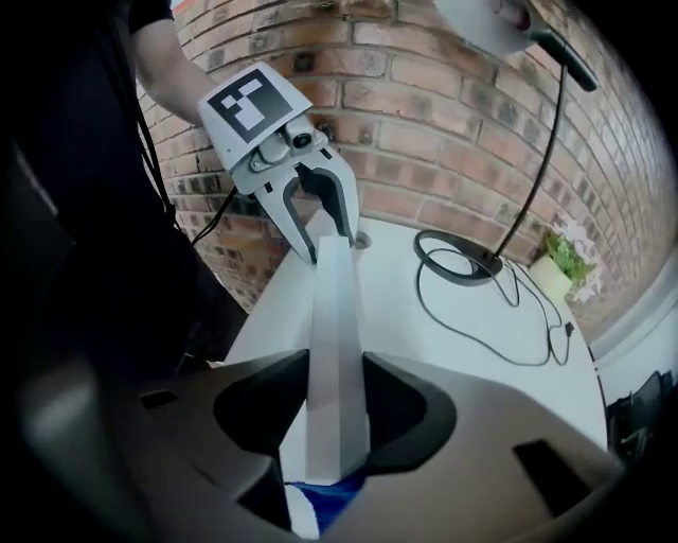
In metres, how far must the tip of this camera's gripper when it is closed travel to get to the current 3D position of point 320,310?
0.025

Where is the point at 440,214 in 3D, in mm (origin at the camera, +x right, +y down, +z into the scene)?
(222, -119, 300)

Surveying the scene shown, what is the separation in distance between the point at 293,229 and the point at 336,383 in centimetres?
13.7

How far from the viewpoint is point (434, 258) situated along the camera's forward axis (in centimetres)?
26.0

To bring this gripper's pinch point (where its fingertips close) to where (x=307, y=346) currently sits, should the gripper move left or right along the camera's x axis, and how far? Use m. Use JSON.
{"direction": "left", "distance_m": 0.020}

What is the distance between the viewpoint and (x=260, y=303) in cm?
16.4

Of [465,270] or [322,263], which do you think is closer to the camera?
[322,263]

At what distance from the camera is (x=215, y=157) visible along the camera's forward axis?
28.4 cm

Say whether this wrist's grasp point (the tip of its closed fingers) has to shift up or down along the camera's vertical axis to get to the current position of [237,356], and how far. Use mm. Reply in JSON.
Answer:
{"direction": "down", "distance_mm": 26}

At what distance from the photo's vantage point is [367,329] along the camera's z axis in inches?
6.26

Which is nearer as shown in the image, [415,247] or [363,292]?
[363,292]

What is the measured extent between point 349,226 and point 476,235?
34.6 cm

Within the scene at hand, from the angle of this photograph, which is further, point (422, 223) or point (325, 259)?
point (422, 223)

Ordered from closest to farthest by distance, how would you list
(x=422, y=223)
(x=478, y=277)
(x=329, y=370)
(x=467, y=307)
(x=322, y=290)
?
1. (x=329, y=370)
2. (x=322, y=290)
3. (x=467, y=307)
4. (x=478, y=277)
5. (x=422, y=223)

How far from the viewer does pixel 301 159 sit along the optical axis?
0.141m

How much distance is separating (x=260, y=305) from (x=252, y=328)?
0.087 feet

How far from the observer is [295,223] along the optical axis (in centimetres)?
15.5

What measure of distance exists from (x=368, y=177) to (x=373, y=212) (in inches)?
2.98

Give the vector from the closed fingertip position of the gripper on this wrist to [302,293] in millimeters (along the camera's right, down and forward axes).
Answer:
(-33, -26, 75)

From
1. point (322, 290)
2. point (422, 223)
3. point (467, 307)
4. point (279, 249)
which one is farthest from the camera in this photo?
point (279, 249)

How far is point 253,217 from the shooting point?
39.1 cm

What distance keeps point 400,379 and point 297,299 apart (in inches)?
5.36

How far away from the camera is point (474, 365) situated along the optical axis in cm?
13.1

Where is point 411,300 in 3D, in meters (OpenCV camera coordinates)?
(0.094, 0.039, 0.190)

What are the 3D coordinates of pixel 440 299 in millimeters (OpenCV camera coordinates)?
(141, 41, 195)

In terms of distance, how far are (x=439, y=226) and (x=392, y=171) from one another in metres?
0.161

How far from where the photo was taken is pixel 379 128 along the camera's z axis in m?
0.217
